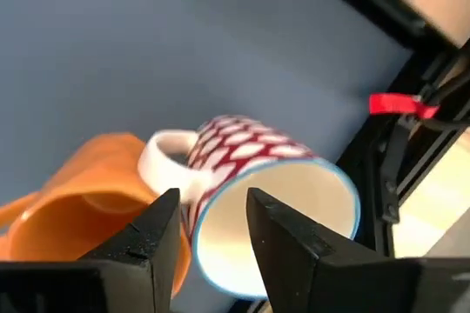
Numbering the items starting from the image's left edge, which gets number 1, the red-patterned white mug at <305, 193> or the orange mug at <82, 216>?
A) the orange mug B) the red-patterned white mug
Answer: A
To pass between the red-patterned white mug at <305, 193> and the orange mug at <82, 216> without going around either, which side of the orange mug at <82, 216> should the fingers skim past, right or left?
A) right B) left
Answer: A
